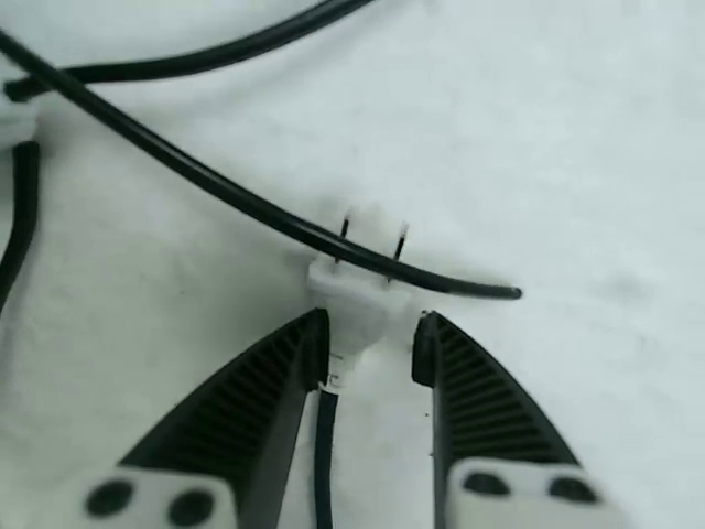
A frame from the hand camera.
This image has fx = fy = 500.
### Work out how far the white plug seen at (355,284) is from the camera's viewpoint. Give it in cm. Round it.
12 centimetres

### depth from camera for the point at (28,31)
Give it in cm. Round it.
10 centimetres

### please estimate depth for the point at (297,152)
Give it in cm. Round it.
11 centimetres

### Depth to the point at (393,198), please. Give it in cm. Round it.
11 centimetres

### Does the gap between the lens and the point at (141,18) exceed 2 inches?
Yep

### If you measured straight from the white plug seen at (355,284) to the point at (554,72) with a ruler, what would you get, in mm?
61 millimetres

